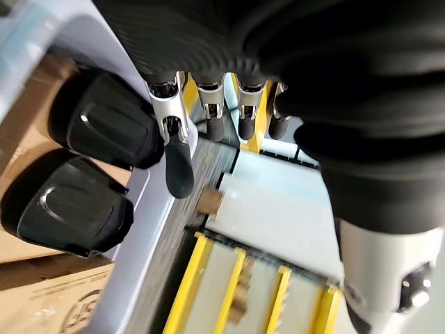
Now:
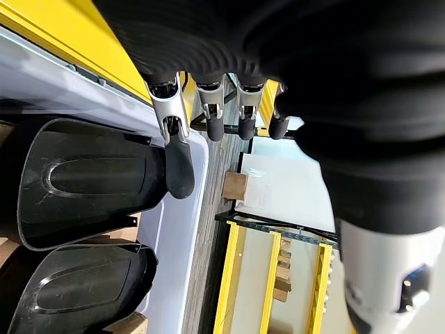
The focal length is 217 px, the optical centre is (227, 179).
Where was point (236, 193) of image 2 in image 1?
[210, 208]
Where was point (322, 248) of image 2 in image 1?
[281, 275]
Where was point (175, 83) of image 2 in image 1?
on the gripper
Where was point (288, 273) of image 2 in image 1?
[246, 295]
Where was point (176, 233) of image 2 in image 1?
[158, 201]
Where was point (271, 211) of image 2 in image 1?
[241, 230]
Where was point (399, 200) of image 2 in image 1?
on the gripper
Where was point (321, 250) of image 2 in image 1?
[279, 276]
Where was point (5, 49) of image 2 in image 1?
out of view
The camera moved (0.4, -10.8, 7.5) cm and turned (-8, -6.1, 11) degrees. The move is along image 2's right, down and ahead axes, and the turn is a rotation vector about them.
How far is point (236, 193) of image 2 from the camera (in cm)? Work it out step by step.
In image 1: (210, 208)
Lens distortion: small
With the camera's turn undone = (210, 208) rotated by (8, 6.1, -11) degrees = (236, 178)
Parallax in y = 178 - 193 = -15 px
Pixels from centre = 178 - 179 = -1 px
Depth = (focal length * move down - pixels from centre * move ahead) / parallax = (217 * (-10.8) - (-1) * 7.5) / (-15) = (-2343.6 - (-7.5)) / (-15) = -2336.1 / (-15) = 155.7 cm
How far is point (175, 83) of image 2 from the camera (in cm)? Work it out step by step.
In image 1: it moves with the camera, so can't triangulate
Depth by eye ~ 10.4 cm
